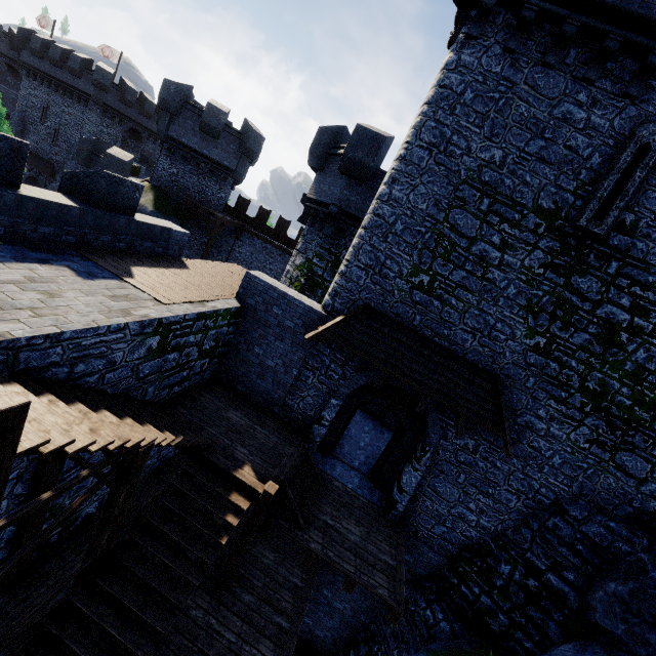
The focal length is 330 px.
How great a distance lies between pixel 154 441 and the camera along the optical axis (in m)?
5.52

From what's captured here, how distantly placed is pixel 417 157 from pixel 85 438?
956 centimetres

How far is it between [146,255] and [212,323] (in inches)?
136

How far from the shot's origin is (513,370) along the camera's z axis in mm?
9188

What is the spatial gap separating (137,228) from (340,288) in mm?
6288

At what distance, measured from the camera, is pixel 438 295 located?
30.8 ft

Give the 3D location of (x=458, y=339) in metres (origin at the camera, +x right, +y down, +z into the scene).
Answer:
(3.75, 0.34, 9.42)

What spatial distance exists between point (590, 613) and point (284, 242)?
25.4m

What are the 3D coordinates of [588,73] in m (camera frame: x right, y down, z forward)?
(6.18, -6.03, 7.77)

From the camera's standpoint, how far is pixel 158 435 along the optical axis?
19.2 feet

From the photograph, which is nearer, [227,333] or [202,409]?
[202,409]

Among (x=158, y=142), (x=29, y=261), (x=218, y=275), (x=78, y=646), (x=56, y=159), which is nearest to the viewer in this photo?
(x=78, y=646)

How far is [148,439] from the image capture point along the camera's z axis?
17.8ft

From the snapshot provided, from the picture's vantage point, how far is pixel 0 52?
38.8 metres

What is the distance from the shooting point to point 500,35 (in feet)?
26.9

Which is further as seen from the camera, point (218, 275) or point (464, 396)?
point (218, 275)

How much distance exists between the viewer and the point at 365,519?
9820 millimetres

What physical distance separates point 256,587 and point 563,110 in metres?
14.6

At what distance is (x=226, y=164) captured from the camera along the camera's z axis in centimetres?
2381

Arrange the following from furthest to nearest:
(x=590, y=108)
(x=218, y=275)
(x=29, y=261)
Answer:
(x=218, y=275) > (x=590, y=108) > (x=29, y=261)

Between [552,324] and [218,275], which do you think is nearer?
[552,324]

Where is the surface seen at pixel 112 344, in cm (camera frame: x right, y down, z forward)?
(-403, 32, 612)

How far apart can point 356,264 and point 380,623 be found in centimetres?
1179
